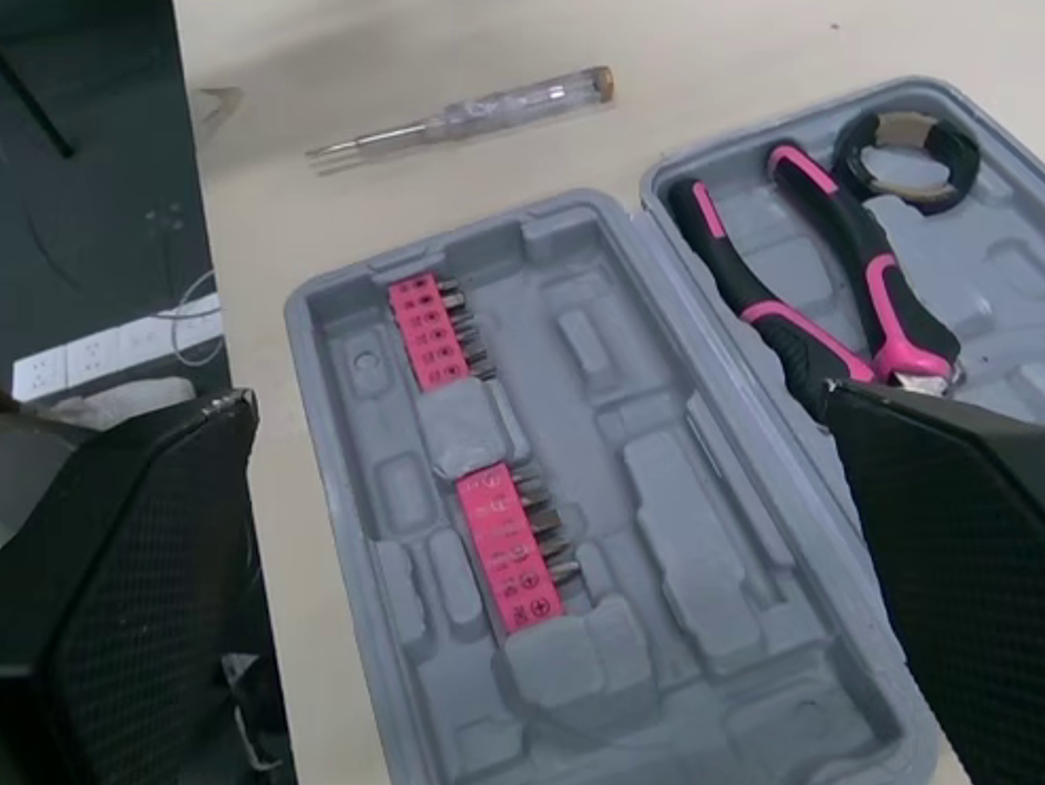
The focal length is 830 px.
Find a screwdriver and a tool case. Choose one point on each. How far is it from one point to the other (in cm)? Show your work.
Screwdriver: pixel (512, 108), depth ≈ 34.5 cm
Tool case: pixel (716, 686), depth ≈ 20.0 cm
Gap across the image ≈ 18.4 cm
Depth gap = 34.5 - 20.0 = 14.5 cm
Distance = sqrt(gap across the image^2 + depth gap^2) = sqrt(18.4^2 + 14.5^2) = 23.4 cm
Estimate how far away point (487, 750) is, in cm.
19.9
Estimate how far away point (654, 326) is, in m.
0.26
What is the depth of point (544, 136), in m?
0.34
